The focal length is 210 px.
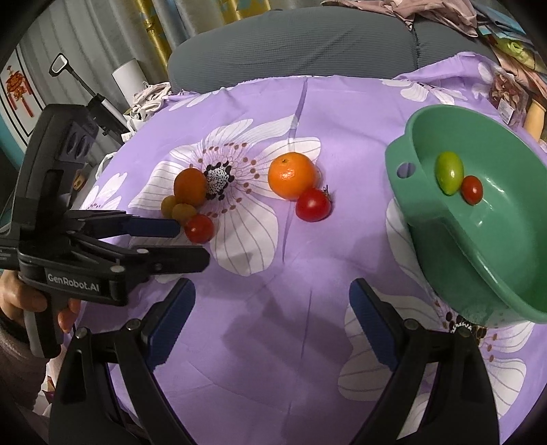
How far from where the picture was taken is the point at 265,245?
0.601 ft

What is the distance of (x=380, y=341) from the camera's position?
0.070 metres

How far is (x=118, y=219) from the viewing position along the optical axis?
0.150 meters

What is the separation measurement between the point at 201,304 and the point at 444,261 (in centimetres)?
17.8

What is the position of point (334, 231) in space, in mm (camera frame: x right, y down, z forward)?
(48, 6, 163)

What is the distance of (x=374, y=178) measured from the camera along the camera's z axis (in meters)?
0.165

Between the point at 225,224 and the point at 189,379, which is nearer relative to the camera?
the point at 189,379

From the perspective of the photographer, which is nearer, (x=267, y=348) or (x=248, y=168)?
(x=267, y=348)

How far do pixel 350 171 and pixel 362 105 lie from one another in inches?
7.38

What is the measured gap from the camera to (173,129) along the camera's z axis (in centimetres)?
38.5

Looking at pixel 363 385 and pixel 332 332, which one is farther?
pixel 332 332

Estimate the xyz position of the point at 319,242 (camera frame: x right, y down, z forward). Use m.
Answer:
(0.035, 0.015, 0.164)

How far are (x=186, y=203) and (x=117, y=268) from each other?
141mm

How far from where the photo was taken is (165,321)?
0.239ft

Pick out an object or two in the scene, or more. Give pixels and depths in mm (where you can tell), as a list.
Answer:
- green bowl (444,246): 83 mm
- green fruit (448,172): 149 mm
- cherry tomato (472,189)

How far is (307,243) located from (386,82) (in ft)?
1.380

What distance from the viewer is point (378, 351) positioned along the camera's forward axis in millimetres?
70

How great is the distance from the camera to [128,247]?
194 millimetres
